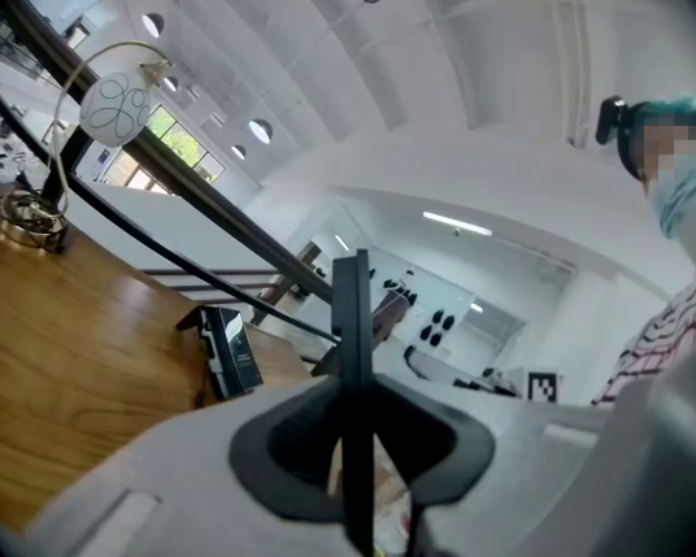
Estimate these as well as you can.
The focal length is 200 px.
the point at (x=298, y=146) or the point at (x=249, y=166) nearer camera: the point at (x=298, y=146)
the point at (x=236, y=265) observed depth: 6.9 feet
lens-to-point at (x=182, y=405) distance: 0.8 feet
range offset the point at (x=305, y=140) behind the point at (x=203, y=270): 14.2 feet
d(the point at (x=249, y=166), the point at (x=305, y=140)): 8.6 feet
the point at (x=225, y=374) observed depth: 1.2 feet
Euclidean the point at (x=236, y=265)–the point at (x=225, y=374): 6.8 feet
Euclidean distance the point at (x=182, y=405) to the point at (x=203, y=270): 1.5 feet
